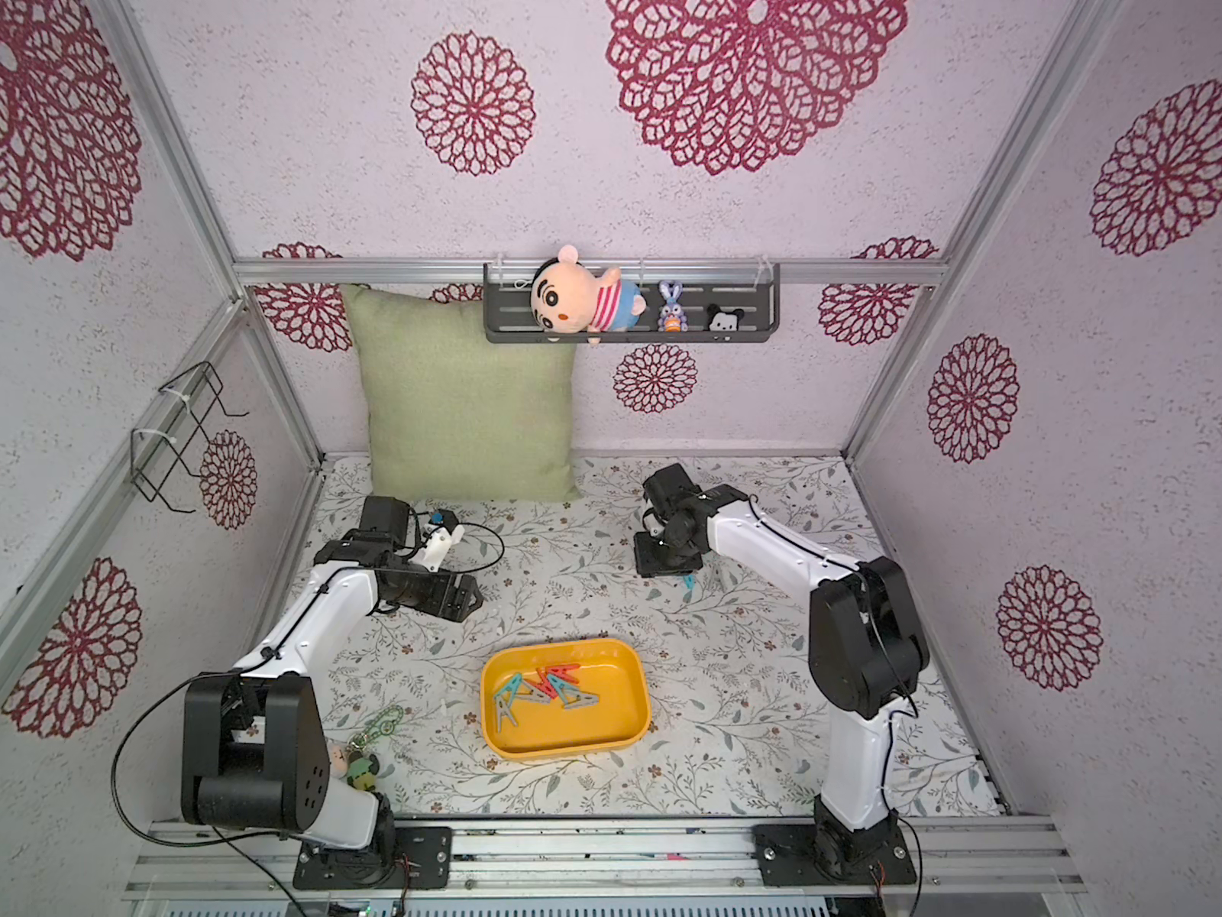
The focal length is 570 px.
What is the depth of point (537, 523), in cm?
112.8
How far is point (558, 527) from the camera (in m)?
1.121
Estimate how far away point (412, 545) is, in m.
0.783
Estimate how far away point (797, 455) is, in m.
1.262
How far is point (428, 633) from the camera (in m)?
0.975
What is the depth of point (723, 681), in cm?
92.0
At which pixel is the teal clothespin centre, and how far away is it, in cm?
(558, 685), 90.1 cm
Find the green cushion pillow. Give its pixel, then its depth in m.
(469, 396), 0.997 m
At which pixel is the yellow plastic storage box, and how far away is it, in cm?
(577, 695), 89.2 cm
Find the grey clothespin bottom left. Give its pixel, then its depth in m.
(502, 708), 0.874 m
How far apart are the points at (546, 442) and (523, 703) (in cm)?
45.6
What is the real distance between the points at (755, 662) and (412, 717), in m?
0.560
